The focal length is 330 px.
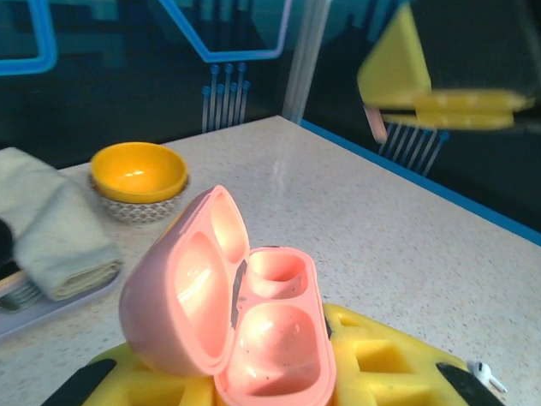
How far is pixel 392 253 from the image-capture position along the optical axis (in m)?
0.48

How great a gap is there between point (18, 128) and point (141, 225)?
8.57 inches

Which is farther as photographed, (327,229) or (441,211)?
(441,211)

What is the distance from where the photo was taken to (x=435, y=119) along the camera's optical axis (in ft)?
0.54

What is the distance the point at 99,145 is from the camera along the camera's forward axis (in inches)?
21.26

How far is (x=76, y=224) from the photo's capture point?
0.36m

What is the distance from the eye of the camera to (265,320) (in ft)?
0.23

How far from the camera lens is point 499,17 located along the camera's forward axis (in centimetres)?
11.1

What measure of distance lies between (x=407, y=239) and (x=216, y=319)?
19.80 inches

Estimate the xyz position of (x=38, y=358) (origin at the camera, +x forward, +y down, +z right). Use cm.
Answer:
(28.0, 13.2, -19.8)

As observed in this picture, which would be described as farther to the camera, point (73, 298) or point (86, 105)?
point (86, 105)

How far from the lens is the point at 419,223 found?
55.6 centimetres

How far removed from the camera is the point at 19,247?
31.6 cm

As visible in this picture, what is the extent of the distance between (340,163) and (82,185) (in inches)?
18.49

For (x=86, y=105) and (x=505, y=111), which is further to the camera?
(x=86, y=105)

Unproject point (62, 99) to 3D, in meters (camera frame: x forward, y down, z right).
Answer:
(0.465, -0.146, -0.293)

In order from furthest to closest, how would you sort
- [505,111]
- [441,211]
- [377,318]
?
[441,211], [377,318], [505,111]

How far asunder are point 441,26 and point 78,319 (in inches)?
14.11

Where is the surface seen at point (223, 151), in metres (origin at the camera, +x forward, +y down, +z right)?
(0.642, -0.100, -0.090)

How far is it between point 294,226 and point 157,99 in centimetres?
32.9

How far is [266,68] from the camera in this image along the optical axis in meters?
0.74

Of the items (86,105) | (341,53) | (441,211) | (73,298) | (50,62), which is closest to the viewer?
(73,298)

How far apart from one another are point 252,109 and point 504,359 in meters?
0.65
